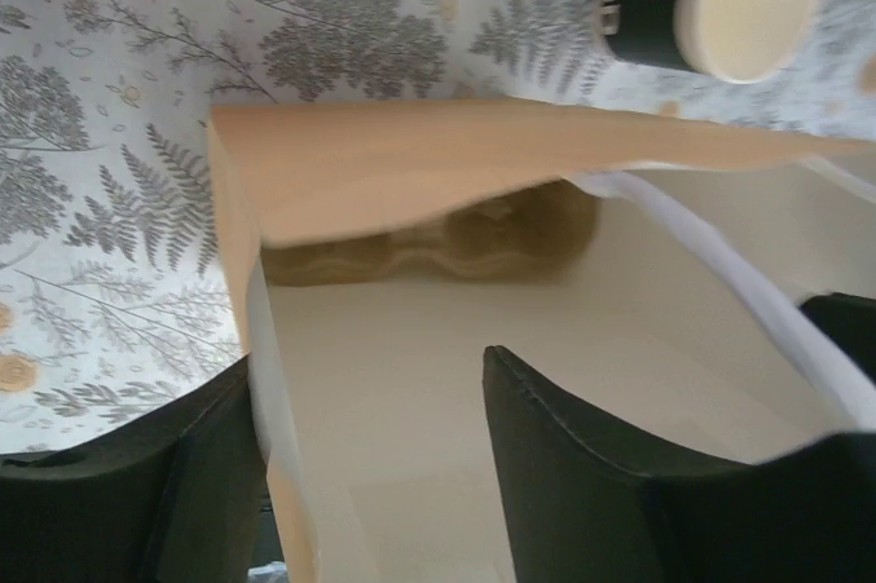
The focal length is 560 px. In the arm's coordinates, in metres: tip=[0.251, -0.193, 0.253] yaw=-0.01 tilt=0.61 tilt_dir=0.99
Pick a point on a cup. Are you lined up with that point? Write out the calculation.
Cup: pixel (711, 20)
Where the gripper would land if lowered straight down: (257, 181)
Offset right in the image ≈ 0.239 m
Offset up in the image ≈ 0.096 m
Image right, in the arm's axes = (cos(yaw), sin(yaw)) = (cos(-0.01), sin(-0.01)) = (1.000, -0.010)
Image up, in the arm's axes = (-sin(yaw), cos(yaw)) = (0.010, 1.000)
Move = offset right · image right + offset up · image up = 0.239 · (1.000, -0.010) + 0.096 · (0.010, 1.000) = (0.240, 0.094) m
Goal = tip + move = (0.251, -0.193) + (0.240, 0.094) = (0.491, -0.099) m
Distance to move = √(0.240² + 0.094²) = 0.258 m
Lined up (within 0.02 m)? 0.258 ≥ 0.02, so no
